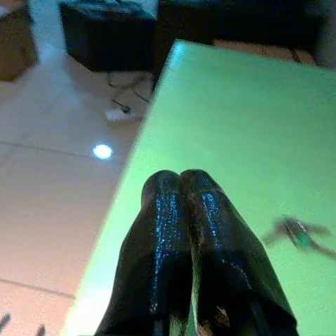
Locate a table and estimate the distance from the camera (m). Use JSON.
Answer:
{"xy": [227, 141], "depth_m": 0.383}

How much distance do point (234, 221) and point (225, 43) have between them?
93.3 cm

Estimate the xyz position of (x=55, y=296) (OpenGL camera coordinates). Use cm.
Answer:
(-29.9, -34.2, -73.8)

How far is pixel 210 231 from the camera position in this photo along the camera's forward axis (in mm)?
66

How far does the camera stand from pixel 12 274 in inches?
30.02

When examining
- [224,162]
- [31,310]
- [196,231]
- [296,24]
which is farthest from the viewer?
[296,24]

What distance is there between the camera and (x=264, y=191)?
32.6cm

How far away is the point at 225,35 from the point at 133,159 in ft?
2.427

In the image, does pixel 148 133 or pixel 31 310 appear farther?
pixel 31 310

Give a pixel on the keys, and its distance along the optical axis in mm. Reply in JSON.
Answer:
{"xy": [302, 234], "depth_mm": 291}

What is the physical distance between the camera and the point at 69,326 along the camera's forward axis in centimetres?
19.6

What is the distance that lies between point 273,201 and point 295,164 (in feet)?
0.263

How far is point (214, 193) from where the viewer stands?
0.079 meters

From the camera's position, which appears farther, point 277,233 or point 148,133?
point 148,133

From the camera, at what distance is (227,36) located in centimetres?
90.4

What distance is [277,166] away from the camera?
359mm

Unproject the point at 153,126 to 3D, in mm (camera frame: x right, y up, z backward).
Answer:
(-20, 56, -383)

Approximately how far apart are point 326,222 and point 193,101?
24.7 centimetres

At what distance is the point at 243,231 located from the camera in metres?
0.068
